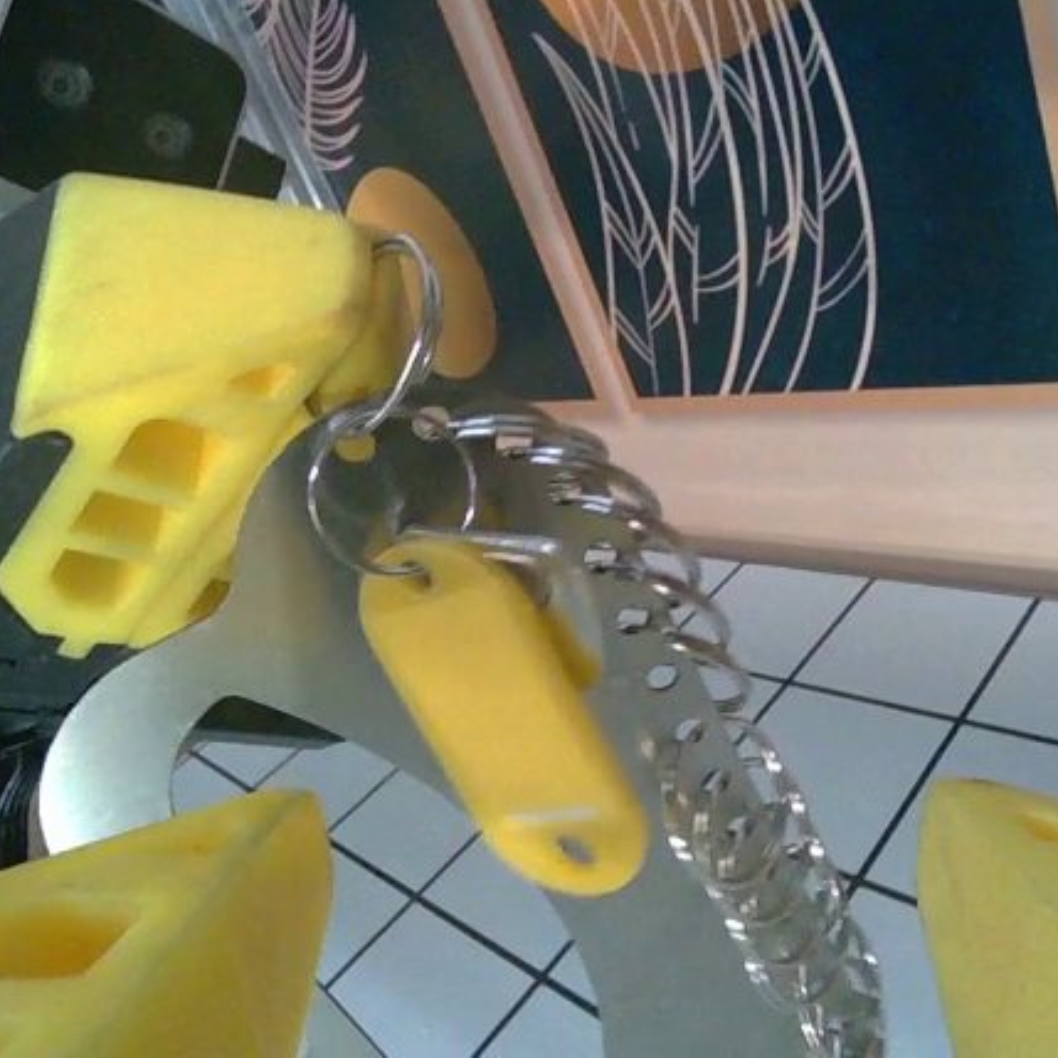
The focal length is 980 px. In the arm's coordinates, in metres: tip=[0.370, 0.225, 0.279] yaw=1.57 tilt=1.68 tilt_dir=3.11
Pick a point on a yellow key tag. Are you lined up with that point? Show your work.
Yellow key tag: at (506, 718)
Going straight down, the gripper lands at: (622, 835)
Gap right in the image ≈ -0.008 m
Gap up in the image ≈ 0.005 m
Image right, in the arm's axes = (cos(yaw), sin(yaw)) = (cos(1.57), sin(1.57)) = (0.001, 1.000)
Image up, in the arm's axes = (-sin(yaw), cos(yaw)) = (-1.000, 0.001)
Move = gap right × image right + gap up × image up = -0.008 × (0.001, 1.000) + 0.005 × (-1.000, 0.001) = (-0.005, -0.008) m
Goal = tip + move = (0.370, 0.225) + (-0.005, -0.008) = (0.365, 0.217) m
Length of the move = √((-0.005)² + (-0.008)²) = 0.009 m
Lined up (within 0.02 m)? 0.009 < 0.02, so yes
